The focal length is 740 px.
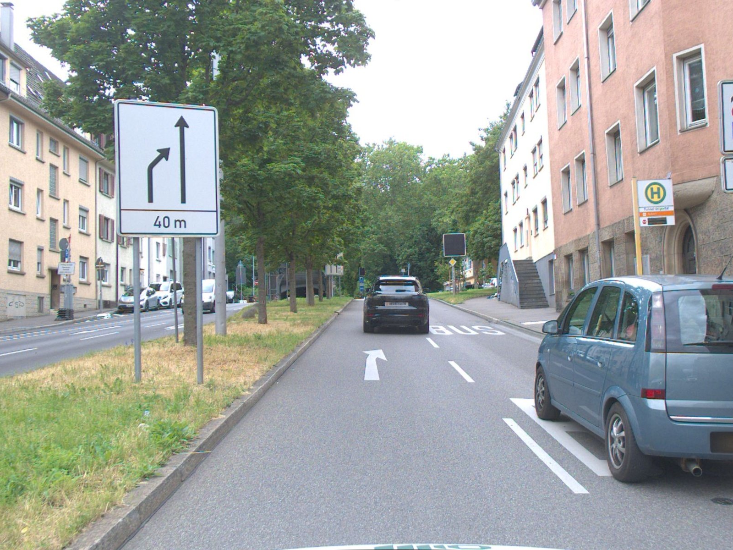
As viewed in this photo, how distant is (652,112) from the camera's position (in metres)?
17.2

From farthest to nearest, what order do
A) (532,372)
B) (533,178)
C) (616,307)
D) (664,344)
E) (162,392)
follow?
(533,178), (532,372), (162,392), (616,307), (664,344)

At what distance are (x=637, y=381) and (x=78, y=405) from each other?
18.2 ft

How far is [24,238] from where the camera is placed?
38.9m

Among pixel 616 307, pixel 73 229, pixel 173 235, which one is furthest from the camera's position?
pixel 73 229

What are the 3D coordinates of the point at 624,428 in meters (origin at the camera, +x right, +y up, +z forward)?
(2.09, -1.18, 5.93)

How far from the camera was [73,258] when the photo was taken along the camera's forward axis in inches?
1779

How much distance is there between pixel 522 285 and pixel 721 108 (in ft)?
85.1

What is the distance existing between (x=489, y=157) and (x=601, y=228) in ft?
113

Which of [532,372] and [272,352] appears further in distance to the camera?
[272,352]

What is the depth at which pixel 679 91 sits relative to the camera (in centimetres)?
1536

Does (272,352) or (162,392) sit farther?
(272,352)

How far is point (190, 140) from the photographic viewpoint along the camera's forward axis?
31.3 feet

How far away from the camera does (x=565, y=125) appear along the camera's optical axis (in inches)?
1020

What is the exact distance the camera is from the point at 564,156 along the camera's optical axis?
2626cm

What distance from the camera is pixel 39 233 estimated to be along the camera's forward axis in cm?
4062

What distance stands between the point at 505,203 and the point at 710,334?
148 ft

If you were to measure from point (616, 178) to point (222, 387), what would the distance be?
15761 mm

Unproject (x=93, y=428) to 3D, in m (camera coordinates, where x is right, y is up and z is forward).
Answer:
(-2.27, -1.22, 6.27)

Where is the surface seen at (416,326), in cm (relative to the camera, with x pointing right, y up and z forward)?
(144, -142, 2132)

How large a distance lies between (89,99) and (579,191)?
55.9 feet

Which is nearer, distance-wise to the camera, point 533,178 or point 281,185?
point 281,185

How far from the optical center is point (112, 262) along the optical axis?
170 ft
